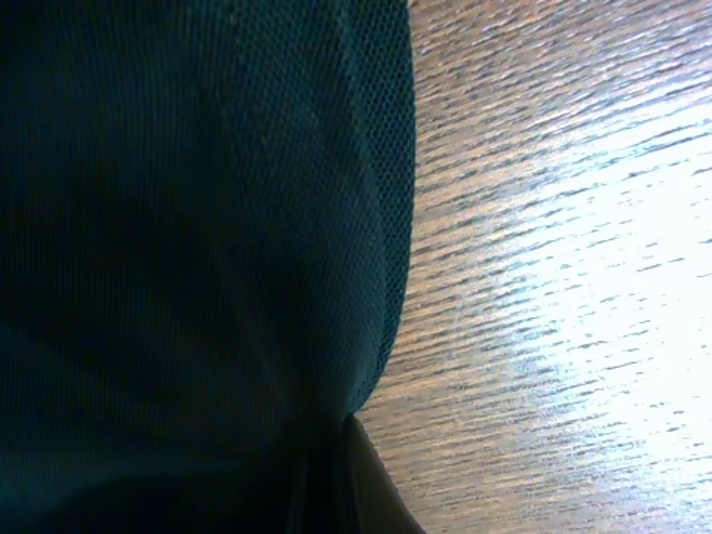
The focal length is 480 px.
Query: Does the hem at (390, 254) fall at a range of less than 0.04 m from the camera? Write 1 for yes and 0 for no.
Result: 0
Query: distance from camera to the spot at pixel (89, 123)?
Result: 0.080 m
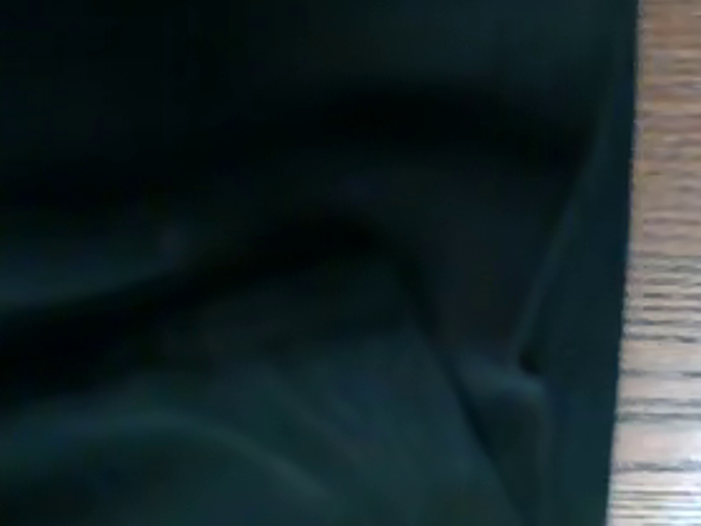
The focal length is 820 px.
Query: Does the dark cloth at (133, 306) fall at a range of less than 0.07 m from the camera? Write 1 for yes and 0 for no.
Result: 0
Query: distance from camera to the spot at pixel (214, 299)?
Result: 0.150 m
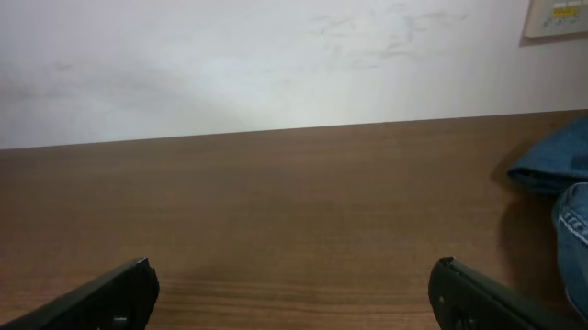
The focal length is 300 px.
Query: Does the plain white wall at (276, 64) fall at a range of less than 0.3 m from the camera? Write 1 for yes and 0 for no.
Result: 0
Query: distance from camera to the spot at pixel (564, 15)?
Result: 0.492 m
